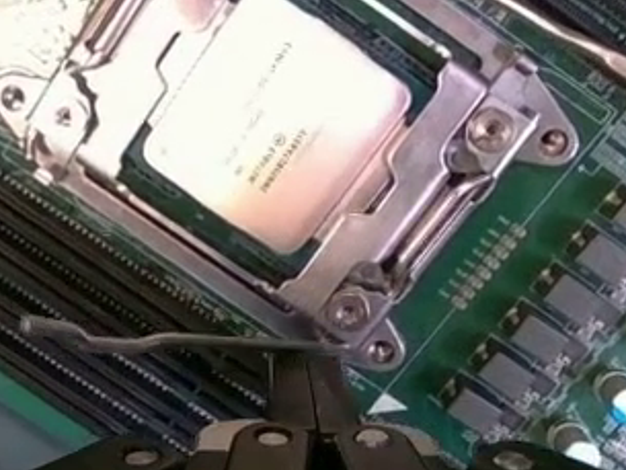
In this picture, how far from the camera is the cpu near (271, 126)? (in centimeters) Estimated at 15.3 cm.
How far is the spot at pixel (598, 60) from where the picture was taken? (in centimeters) Roughly 15.6 cm.
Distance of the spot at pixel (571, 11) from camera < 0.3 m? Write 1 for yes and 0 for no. 1
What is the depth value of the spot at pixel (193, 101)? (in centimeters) Looks like 15.2 cm.
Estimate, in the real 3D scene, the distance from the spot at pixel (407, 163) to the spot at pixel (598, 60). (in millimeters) 41 mm or so.
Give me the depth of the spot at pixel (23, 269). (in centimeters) Looks like 16.9 cm.
